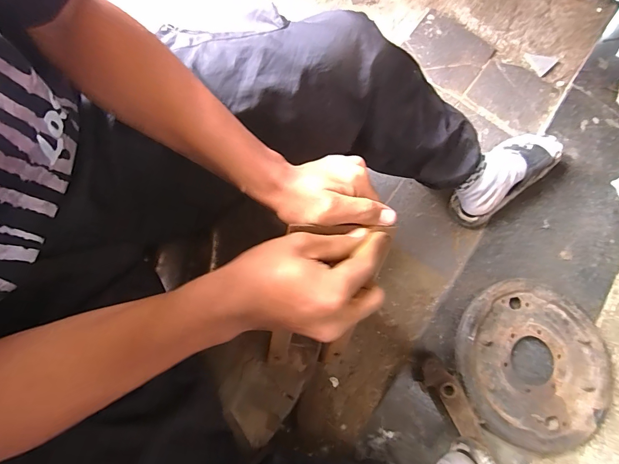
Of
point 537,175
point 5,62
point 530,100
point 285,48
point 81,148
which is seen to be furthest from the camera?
point 530,100

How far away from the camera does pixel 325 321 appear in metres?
0.257

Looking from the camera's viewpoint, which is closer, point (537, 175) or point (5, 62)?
point (5, 62)

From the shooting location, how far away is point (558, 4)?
0.849m

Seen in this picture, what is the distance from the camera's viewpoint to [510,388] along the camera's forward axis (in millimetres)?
620

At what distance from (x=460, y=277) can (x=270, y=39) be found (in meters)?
0.556

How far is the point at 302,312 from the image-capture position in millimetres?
253

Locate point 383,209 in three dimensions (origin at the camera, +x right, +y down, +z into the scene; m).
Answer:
(0.067, -0.020, 0.310)

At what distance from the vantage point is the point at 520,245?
0.704 m

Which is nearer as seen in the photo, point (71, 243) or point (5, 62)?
point (5, 62)

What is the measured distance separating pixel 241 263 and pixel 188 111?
150mm

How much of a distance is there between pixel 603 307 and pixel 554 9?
72.2cm

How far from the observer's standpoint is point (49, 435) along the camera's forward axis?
26.6 cm

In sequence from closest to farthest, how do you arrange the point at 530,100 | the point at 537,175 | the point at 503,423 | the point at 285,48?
the point at 285,48, the point at 503,423, the point at 537,175, the point at 530,100

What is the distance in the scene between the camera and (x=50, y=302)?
0.329 metres

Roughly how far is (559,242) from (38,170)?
2.796 feet

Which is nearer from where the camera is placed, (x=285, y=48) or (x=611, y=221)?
(x=285, y=48)

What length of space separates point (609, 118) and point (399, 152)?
0.590m

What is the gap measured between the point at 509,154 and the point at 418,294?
324mm

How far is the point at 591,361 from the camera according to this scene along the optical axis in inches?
25.04

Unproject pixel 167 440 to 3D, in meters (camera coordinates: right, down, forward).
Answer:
(-0.142, 0.208, 0.347)

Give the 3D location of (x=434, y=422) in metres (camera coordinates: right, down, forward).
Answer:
(0.227, 0.347, 0.632)

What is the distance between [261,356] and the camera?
0.457m
